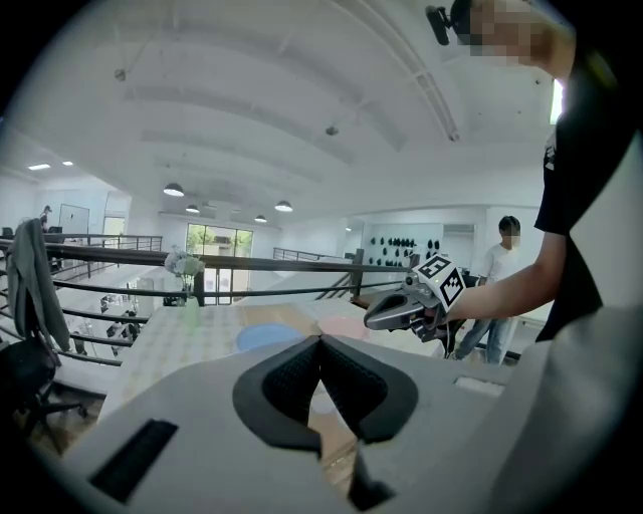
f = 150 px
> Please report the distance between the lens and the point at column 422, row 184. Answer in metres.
2.635 metres
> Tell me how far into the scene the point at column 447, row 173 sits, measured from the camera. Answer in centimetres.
225.5 centimetres
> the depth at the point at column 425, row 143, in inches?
87.5 inches
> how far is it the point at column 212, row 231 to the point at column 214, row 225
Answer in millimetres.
233 millimetres
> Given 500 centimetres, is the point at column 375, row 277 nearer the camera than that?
yes
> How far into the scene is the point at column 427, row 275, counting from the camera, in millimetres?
236 millimetres
